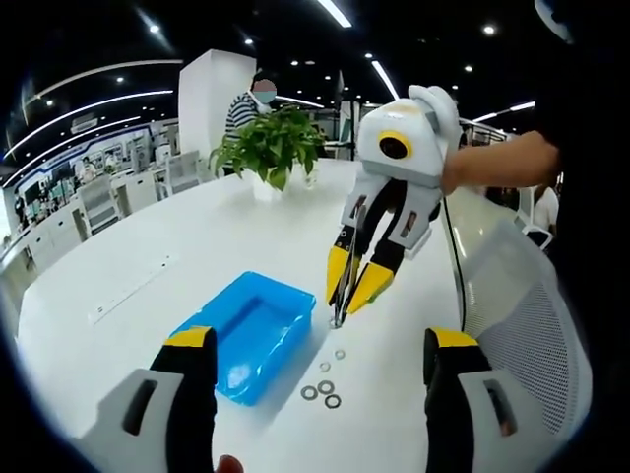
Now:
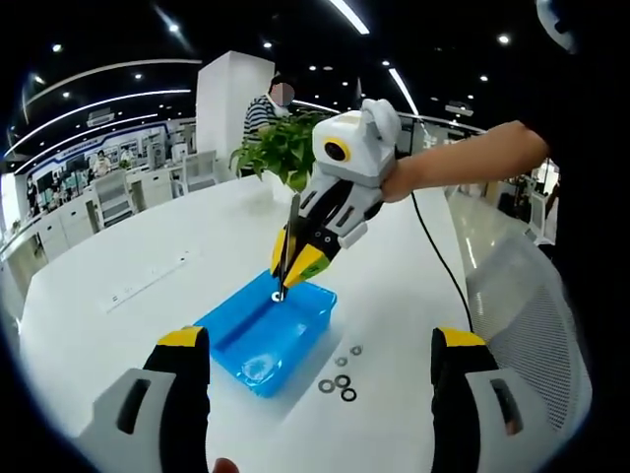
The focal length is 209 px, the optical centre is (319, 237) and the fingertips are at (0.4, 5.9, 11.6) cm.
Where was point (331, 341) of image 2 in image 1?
[313, 345]
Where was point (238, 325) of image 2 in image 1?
[219, 331]
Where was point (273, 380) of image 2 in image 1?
[253, 388]
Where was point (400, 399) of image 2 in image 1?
[388, 404]
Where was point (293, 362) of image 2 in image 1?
[274, 368]
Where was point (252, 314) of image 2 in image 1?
[232, 319]
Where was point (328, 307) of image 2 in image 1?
[307, 310]
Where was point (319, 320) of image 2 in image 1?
[300, 324]
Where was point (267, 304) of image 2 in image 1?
[246, 308]
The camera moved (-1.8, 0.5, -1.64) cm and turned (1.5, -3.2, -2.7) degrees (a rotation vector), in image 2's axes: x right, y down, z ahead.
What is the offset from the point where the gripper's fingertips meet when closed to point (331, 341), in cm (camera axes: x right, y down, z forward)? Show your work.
In image 1: (313, 345)
Lens distortion: too large to triangulate
Depth ≈ 26.3 cm
Right of the camera ≈ 1.6 cm
Down from the camera ≈ 14.4 cm
From the fingertips = (right, down, depth) − fingertips = (1.6, 14.4, 26.3) − (0.4, 5.9, 11.6) = (1.2, 8.5, 14.7) cm
Is that point where the fingertips would close? no
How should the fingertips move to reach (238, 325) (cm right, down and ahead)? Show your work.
In image 1: (219, 331)
Lens distortion: too large to triangulate
Depth ≈ 26.7 cm
Right of the camera ≈ -11.7 cm
Down from the camera ≈ 12.8 cm
From the fingertips = (right, down, depth) − fingertips = (-11.7, 12.8, 26.7) − (0.4, 5.9, 11.6) = (-12.1, 6.9, 15.1) cm
Is that point where the fingertips would close? no
